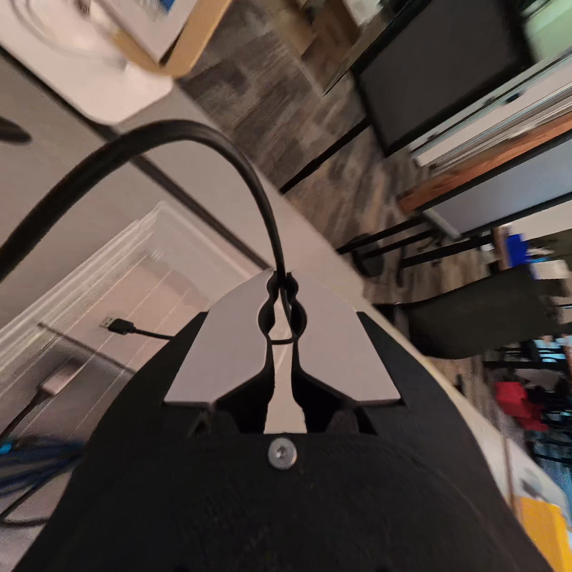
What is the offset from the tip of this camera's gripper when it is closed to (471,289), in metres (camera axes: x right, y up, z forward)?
(0.690, -0.018, 0.747)

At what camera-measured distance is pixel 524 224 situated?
420.9 centimetres

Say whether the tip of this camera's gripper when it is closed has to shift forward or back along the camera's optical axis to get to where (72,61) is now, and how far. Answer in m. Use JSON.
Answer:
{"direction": "forward", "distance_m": 0.161}

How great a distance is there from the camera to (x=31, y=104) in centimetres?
27.4

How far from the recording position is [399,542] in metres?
0.04

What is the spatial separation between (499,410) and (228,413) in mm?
4818

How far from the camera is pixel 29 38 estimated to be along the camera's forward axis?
28.2 centimetres

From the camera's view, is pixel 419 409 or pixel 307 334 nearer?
pixel 419 409

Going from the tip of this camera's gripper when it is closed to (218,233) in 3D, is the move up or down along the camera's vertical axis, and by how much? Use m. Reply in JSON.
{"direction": "up", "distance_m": 0.079}

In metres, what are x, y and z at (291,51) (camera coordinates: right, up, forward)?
(0.045, 2.004, 2.055)

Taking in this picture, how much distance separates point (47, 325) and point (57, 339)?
76 millimetres

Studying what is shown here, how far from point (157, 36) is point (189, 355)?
29.3cm

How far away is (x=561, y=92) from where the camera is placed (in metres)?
2.82

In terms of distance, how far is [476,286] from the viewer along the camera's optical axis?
88.1cm

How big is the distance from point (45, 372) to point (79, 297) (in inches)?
3.44

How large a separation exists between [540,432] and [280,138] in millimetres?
6060

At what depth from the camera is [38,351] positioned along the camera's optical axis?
9.12 inches

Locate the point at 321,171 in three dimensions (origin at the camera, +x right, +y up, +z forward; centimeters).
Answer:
(28.0, 91.5, 191.8)

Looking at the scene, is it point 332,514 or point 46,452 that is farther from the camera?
point 46,452

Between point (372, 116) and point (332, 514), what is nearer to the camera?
point (332, 514)

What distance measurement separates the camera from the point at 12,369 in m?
0.21

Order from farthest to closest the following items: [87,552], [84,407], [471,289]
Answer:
[471,289], [84,407], [87,552]

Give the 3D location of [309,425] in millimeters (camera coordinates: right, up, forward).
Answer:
(39, -235, 403)

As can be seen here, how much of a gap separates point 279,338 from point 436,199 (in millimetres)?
513

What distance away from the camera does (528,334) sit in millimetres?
1002

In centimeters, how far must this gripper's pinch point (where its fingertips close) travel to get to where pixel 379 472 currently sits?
10.9

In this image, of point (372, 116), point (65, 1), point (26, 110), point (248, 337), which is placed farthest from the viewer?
point (372, 116)
